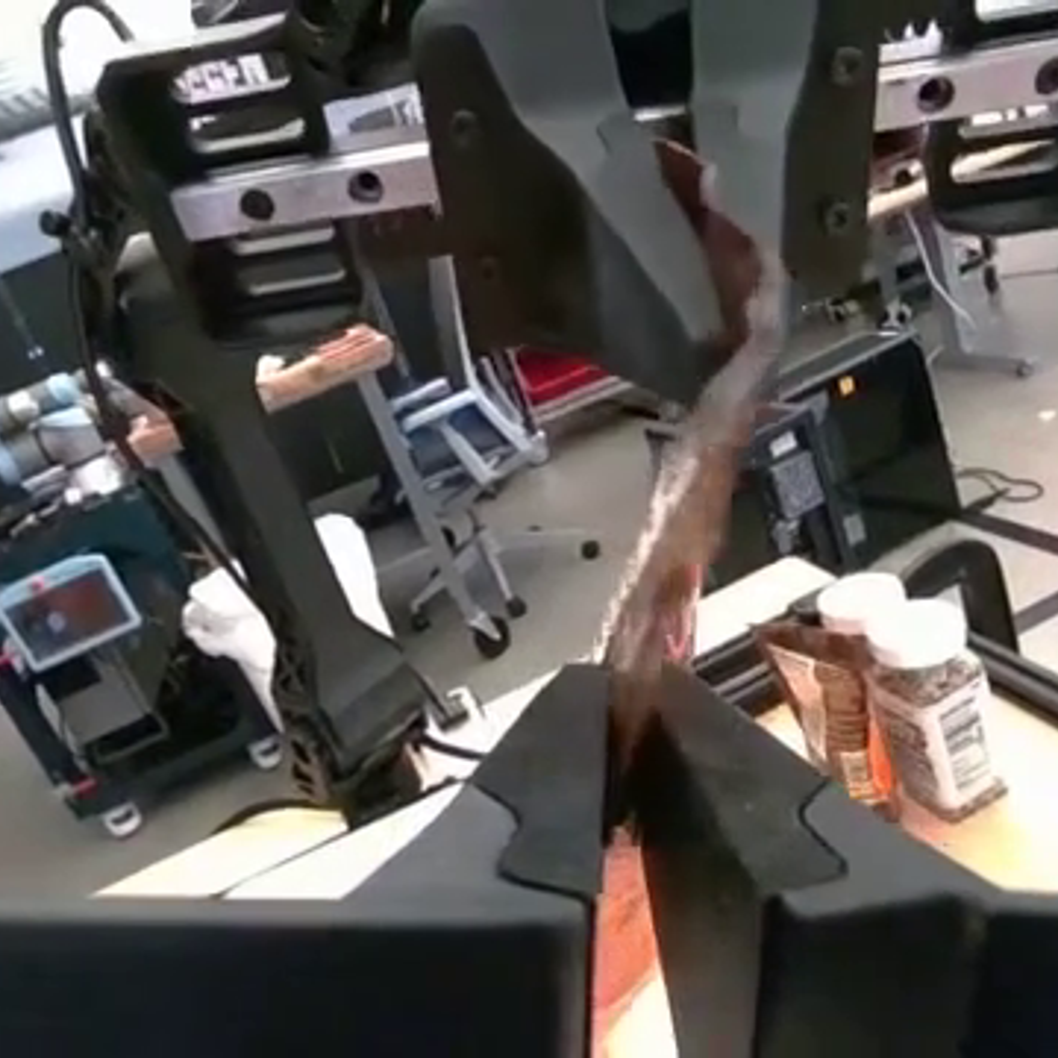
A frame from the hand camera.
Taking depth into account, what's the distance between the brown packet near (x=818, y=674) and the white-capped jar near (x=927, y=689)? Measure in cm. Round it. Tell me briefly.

The distance from the brown packet near (x=818, y=674) to the white-capped jar near (x=927, y=689) is 5 cm.

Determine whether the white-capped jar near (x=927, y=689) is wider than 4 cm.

Yes.

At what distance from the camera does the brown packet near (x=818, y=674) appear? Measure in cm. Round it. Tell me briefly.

In camera coordinates, the brown packet near (x=818, y=674) has a depth of 48 cm.

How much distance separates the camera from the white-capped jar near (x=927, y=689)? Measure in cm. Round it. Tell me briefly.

The camera is separated from the white-capped jar near (x=927, y=689) by 46 cm.

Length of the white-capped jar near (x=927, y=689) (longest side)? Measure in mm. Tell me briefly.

The length of the white-capped jar near (x=927, y=689) is about 111 mm.

